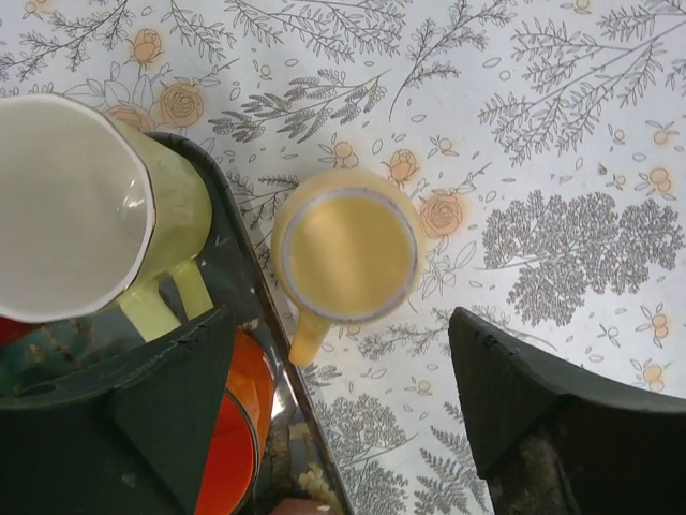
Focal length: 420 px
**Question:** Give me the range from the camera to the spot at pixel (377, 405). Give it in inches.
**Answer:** 11.2

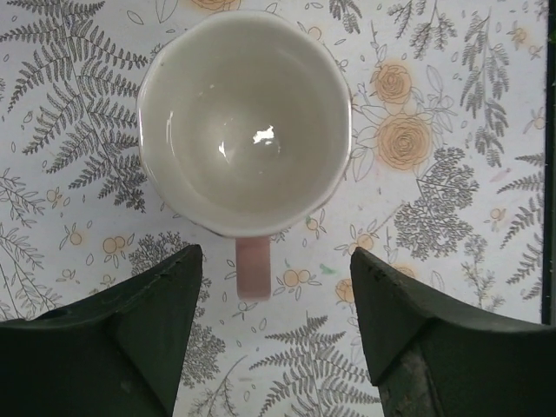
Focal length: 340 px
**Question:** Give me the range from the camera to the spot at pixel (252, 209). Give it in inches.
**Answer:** 5.6

